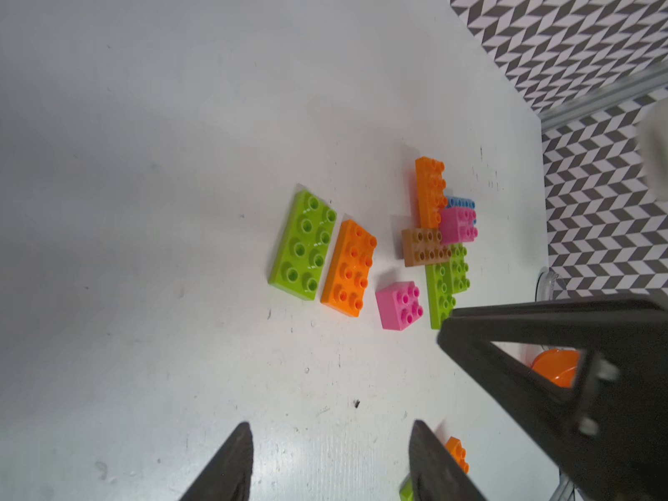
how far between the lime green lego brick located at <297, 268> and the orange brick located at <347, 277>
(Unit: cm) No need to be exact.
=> 4 cm
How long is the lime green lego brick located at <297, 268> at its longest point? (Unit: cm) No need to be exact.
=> 6 cm
